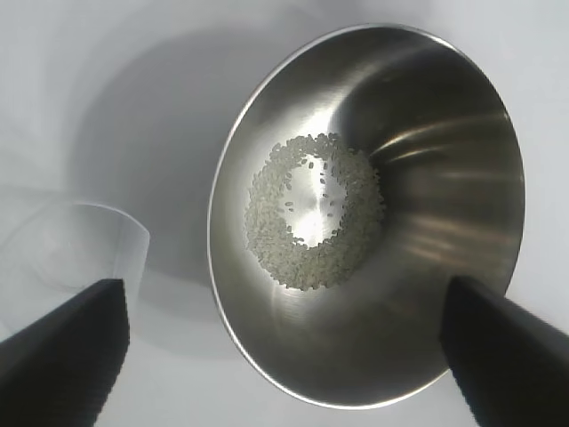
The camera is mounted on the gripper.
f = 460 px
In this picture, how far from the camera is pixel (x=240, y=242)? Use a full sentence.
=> The depth of pixel (x=240, y=242) is 320 mm.
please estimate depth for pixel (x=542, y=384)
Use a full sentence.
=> The depth of pixel (x=542, y=384) is 81 mm.
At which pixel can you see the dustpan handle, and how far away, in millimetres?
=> I can't find the dustpan handle in this picture.
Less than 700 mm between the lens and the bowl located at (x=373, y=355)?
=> Yep.
